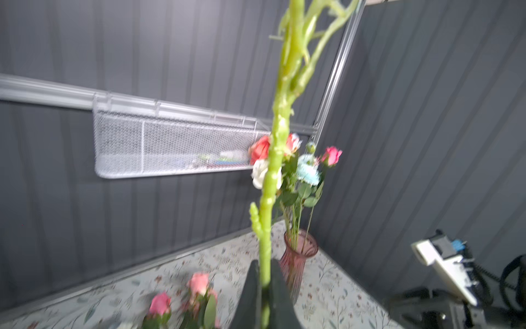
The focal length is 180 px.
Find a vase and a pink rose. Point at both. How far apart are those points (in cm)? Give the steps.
Vase: at (294, 257), depth ≈ 50.1 cm
Pink rose: at (198, 283), depth ≈ 47.1 cm
Offset in the image plane ≈ 25.7 cm
Depth offset = 50.1 − 47.1 = 3.0 cm
Distance = √(offset in the image plane² + depth offset²) = √(25.7² + 3.0²) = 25.9 cm
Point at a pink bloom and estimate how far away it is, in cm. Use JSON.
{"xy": [159, 307], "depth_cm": 44.6}
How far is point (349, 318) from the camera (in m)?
0.588
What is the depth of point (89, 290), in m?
0.476
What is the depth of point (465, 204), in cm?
53.1
